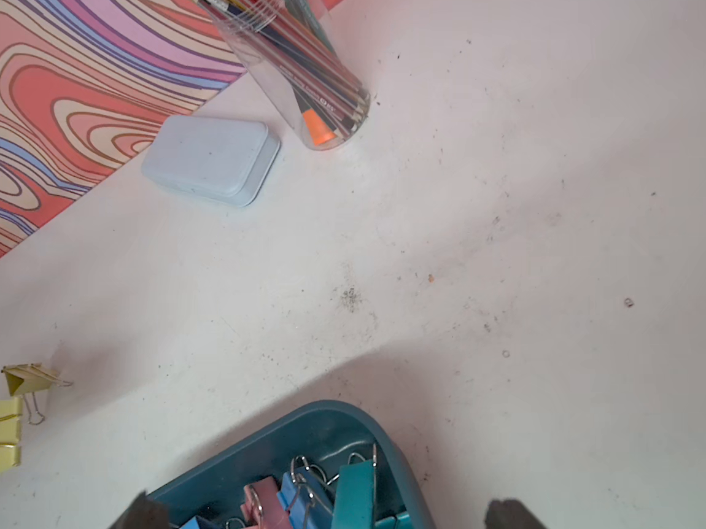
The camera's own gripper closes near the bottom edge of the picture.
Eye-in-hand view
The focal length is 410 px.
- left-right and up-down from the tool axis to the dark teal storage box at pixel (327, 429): left by 0.8 centimeters; down by 12.2 centimeters
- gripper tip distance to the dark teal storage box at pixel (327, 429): 19.7 centimeters
